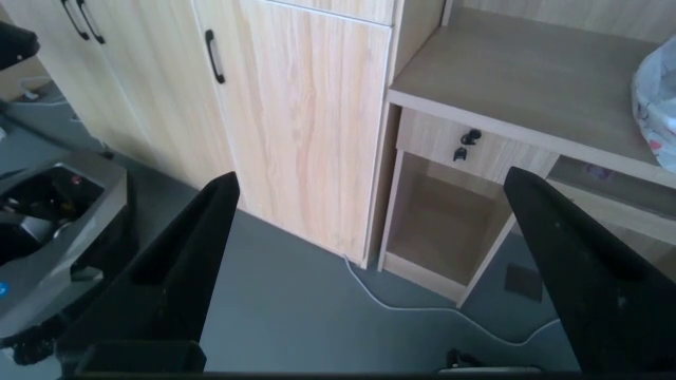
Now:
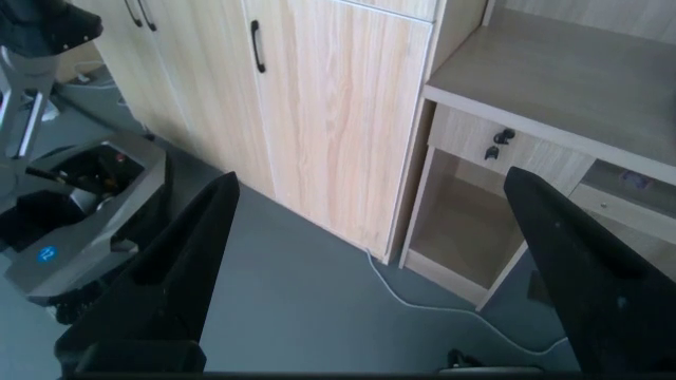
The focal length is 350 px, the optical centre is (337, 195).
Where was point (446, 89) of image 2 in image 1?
[410, 92]
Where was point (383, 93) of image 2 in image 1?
[348, 99]
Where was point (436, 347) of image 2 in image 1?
[420, 349]
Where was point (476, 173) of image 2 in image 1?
[447, 174]
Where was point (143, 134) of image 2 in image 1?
[101, 152]
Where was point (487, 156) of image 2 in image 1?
[456, 157]
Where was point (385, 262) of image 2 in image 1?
[363, 266]
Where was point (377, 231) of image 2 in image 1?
[353, 236]
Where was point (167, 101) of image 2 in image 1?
[124, 117]
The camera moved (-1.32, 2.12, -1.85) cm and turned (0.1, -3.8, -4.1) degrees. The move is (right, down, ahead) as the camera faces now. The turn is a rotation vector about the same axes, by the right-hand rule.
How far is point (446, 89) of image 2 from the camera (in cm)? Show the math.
Same point in image 1: (410, 92)
Lens distortion: small
Corrected for the turn = (410, 92) rotated by (-0.1, 3.8, 4.1) degrees = (442, 97)
Disparity in y = 97 - 89 = 8 px, too small to triangulate
Depth ≈ 60.6 cm
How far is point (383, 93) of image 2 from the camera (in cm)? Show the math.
Same point in image 1: (348, 99)
Lens distortion: small
Corrected for the turn = (348, 99) rotated by (-0.1, 3.8, 4.1) degrees = (378, 101)
Disparity in y = 101 - 93 = 8 px, too small to triangulate
Depth ≈ 67.3 cm
